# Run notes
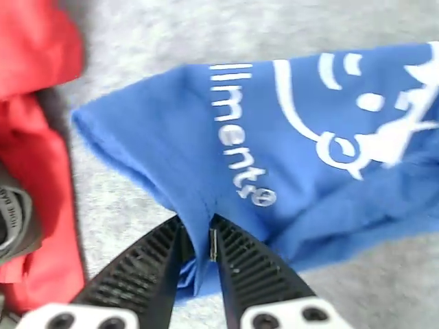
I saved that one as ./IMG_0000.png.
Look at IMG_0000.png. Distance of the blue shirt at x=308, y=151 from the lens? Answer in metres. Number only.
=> 0.169
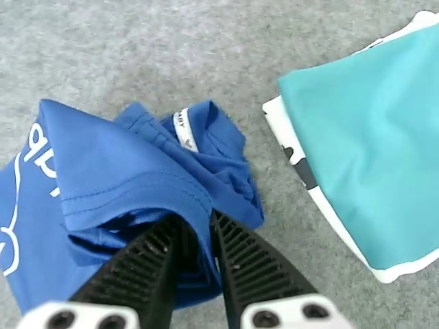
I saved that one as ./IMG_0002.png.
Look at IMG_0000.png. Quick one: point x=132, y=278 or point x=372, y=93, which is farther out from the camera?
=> point x=372, y=93
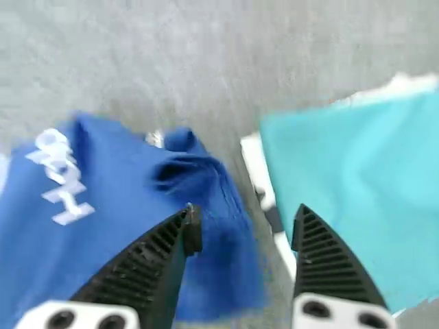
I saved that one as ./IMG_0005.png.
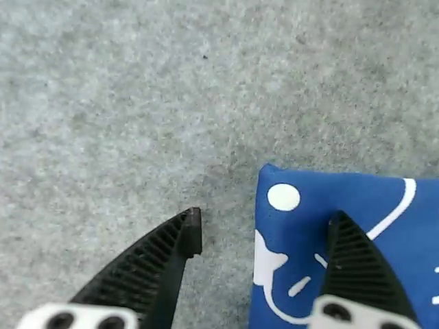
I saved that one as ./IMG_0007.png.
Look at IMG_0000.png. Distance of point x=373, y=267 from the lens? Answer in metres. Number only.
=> 0.213
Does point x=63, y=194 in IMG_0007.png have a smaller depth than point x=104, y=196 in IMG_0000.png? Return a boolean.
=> true
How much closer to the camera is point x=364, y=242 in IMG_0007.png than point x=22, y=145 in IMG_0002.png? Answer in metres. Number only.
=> 0.116
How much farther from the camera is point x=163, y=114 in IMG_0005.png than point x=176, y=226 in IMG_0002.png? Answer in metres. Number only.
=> 0.105
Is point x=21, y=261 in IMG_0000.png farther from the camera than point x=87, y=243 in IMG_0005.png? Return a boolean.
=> true
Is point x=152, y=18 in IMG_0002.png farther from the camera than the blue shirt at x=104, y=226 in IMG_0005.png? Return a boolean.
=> true
